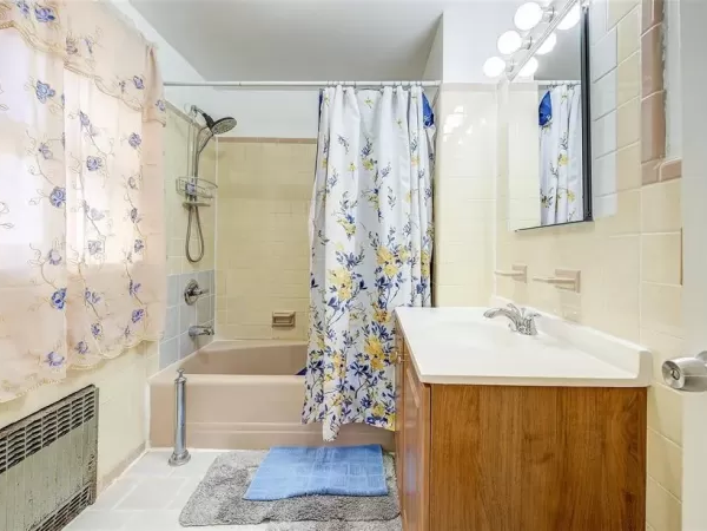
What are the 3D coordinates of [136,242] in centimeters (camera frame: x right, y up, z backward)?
(-95, 10, -176)

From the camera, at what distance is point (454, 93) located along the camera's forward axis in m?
1.94

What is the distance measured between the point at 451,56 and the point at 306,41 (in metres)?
0.86

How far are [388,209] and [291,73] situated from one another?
1.42m

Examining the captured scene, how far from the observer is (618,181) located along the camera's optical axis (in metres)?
0.98

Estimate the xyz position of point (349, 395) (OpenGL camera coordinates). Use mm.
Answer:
(-16, -645, -1936)

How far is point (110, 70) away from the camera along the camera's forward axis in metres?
1.59

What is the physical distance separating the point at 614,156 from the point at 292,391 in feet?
5.66

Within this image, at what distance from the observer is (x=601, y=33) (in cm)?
106

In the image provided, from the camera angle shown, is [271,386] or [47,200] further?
[271,386]

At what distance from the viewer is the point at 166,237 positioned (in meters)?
2.28

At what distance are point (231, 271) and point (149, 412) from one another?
1.16 m

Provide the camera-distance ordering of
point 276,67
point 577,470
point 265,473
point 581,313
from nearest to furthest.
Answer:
point 577,470 → point 581,313 → point 265,473 → point 276,67

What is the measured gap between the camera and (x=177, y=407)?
1.97 metres

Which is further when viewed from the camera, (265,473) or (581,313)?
(265,473)

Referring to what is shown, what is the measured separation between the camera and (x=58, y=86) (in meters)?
1.28

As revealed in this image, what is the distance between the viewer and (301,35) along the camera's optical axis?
87.3 inches

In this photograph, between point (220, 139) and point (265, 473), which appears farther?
point (220, 139)

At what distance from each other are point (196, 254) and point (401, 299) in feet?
4.86

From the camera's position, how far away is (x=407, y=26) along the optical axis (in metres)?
2.08

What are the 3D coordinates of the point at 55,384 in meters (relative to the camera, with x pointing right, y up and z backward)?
(-1.08, -0.43, -1.48)

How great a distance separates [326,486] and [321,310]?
78 centimetres

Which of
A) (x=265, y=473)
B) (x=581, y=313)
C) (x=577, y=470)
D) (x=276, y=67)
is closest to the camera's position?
(x=577, y=470)
